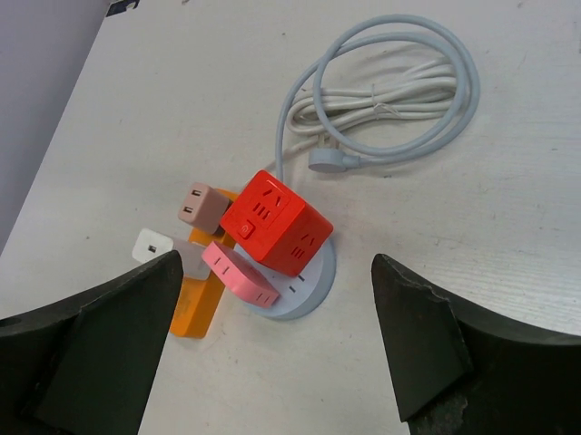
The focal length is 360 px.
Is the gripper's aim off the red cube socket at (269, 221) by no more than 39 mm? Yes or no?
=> no
